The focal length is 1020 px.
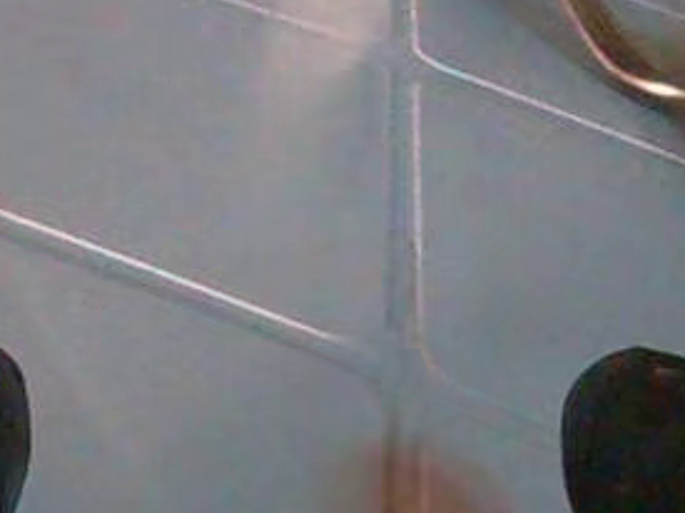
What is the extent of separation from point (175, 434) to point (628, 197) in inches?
4.77

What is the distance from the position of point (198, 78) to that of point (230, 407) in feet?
0.29

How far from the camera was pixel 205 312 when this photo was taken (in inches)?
5.62

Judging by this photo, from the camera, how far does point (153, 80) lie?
0.19 meters

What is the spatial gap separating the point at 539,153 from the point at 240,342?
0.319 feet

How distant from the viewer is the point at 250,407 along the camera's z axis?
13.1 centimetres

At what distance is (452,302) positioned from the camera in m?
0.16

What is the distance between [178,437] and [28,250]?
3.9 cm

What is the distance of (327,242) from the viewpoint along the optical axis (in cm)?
16.5

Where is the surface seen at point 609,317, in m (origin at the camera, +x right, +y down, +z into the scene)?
(0.044, 0.011, 0.173)

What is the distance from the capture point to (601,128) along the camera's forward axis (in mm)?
232

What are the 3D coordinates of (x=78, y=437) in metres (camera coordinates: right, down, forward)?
(-0.032, 0.022, 0.117)

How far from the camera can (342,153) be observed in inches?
7.48

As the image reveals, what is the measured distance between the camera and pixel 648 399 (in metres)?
0.09

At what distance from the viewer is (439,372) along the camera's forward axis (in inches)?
5.83

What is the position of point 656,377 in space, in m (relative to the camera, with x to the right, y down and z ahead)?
(0.028, 0.011, 0.094)

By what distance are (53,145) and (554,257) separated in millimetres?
88

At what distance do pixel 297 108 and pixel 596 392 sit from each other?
0.365ft
